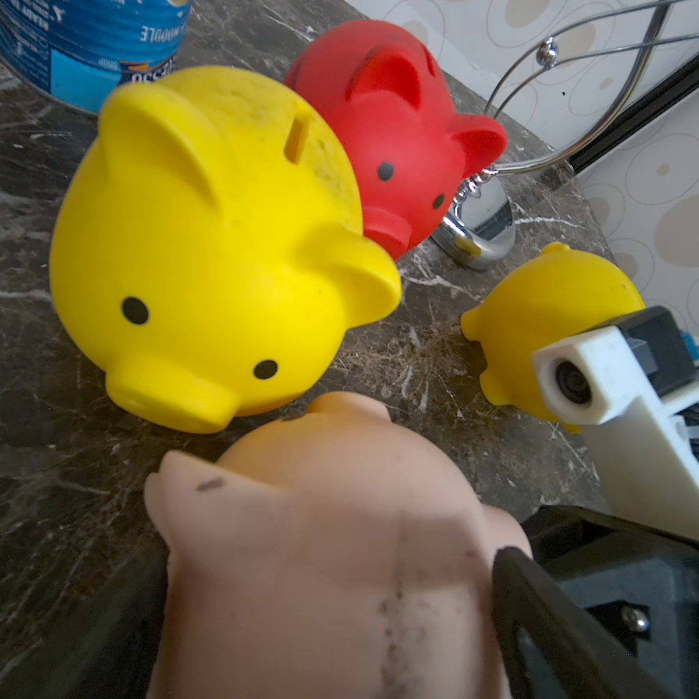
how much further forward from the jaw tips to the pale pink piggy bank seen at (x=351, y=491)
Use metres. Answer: Roughly 0.006 metres.
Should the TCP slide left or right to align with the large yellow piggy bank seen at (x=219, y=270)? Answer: Left.
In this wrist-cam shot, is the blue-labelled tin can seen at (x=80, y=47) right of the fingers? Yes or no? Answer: No.
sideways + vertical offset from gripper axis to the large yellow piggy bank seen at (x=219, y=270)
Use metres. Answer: Left by 0.027 metres, up by 0.059 metres.
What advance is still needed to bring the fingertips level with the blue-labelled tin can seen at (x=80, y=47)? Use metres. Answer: Roughly 0.142 metres.
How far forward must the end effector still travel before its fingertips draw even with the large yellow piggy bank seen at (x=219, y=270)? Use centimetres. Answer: Roughly 3.6 centimetres.
